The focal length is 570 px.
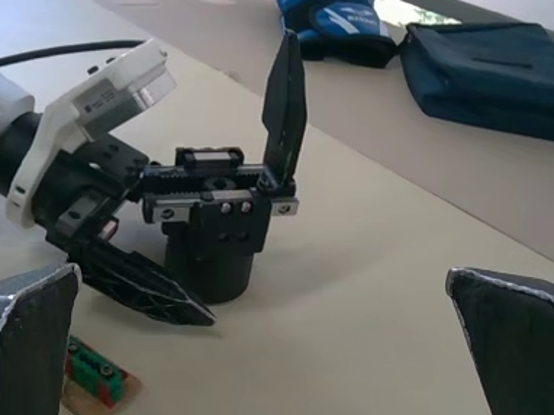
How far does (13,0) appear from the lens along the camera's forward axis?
682 millimetres

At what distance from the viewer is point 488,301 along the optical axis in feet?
0.311

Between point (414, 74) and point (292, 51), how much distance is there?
431 mm

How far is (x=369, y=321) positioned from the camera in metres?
0.299

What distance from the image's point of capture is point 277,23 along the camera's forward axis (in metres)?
0.774

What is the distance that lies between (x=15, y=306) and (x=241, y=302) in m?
0.222

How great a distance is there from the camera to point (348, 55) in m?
0.676

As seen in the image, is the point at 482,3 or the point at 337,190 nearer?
the point at 337,190

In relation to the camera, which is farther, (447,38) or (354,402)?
(447,38)

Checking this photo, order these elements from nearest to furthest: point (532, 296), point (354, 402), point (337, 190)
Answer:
1. point (532, 296)
2. point (354, 402)
3. point (337, 190)

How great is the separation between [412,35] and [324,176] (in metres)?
0.347

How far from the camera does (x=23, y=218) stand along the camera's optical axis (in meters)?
0.263

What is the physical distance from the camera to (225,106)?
0.505m

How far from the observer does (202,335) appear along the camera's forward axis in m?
0.266

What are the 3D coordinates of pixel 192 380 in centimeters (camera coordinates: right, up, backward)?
(-3.7, -7.5, -24.3)

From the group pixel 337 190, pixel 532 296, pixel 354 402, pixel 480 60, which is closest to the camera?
pixel 532 296

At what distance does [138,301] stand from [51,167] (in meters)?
0.075

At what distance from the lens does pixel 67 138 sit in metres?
0.256

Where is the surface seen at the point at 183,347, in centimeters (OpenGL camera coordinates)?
(-4.3, -6.5, -25.8)

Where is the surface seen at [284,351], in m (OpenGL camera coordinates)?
(0.004, -0.068, -0.269)

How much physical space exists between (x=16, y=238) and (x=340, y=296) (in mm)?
181

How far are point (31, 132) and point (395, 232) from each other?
0.757 ft

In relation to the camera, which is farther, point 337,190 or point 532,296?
point 337,190
